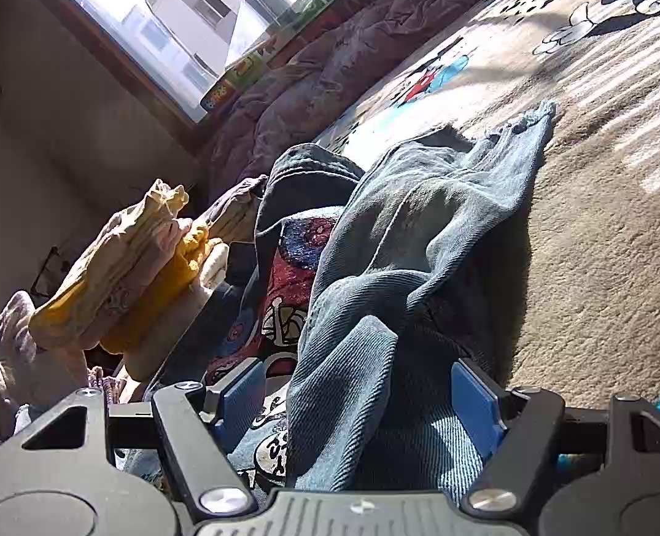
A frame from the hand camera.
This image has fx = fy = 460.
(1) what is distance of the point at (75, 108) to the camera
Round it.
Solution: 2.0 metres
(2) Please give distance of the point at (75, 108) from the point at (204, 1). Round it.
Solution: 0.9 metres
(3) Of the point at (161, 411) and the point at (204, 1), which has the smaller depth?
Solution: the point at (161, 411)
(4) Depth of the point at (2, 100) from the viewer? Round it.
Solution: 2.1 metres
